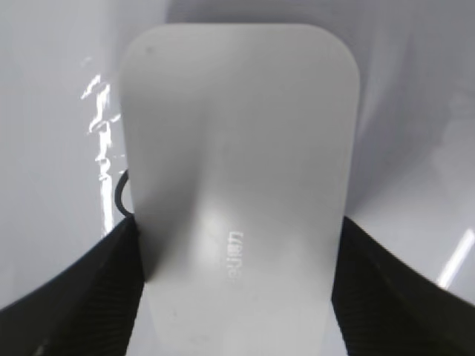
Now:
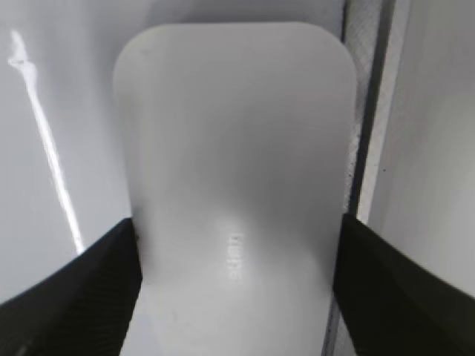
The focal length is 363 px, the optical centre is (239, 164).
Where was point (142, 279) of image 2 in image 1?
moved
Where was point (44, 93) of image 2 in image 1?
out of view
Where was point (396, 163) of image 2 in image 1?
out of view
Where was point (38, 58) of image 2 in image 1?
out of view
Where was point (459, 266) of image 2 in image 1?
out of view
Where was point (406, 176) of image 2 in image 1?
out of view
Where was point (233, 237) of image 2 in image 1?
moved
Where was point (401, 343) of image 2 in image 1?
on the gripper
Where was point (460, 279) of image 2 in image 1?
out of view
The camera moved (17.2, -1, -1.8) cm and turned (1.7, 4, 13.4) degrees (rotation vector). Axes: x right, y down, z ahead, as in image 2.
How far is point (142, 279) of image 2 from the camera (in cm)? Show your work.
In image 1: it moved, so can't triangulate
Depth ≈ 11.8 cm
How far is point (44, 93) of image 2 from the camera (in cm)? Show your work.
In image 1: out of view, so can't triangulate
Depth ≈ 13.3 cm
